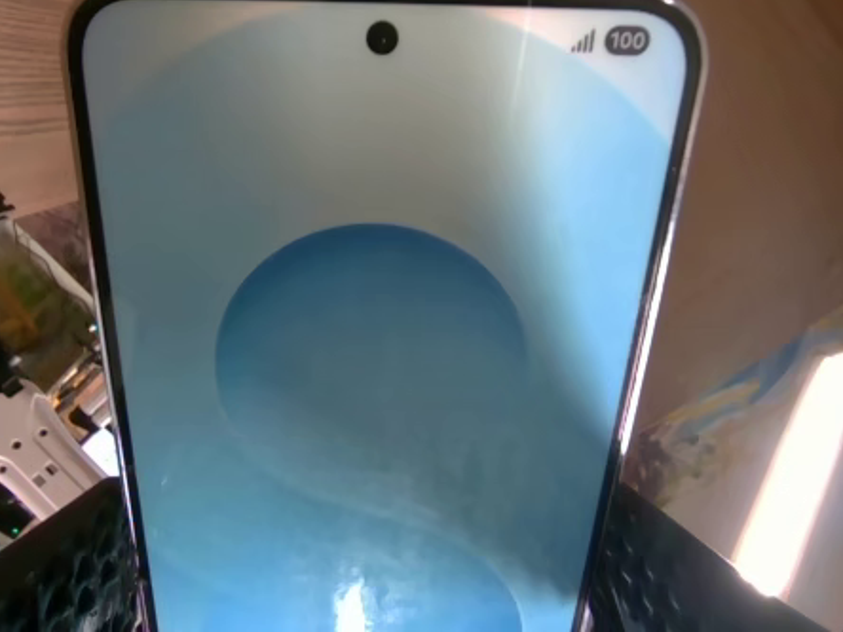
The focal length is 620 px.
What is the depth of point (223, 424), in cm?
8.5
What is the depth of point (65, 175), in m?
0.651
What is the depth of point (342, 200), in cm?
7.4
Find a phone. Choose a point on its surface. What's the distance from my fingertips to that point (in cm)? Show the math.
Where the fingertips would meet: at (359, 510), depth ≈ 9.5 cm
Phone: at (384, 154), depth ≈ 7.2 cm
Forward = object depth − fingertip depth = 7.2 − 9.5 = -2.3 cm
Right of the fingertips ≈ 0.3 cm
Down from the fingertips ≈ -5.0 cm
Total distance = √(forward² + right² + down²) = √((-2.3)² + 0.3² + (-5.0)²) = 5.5 cm
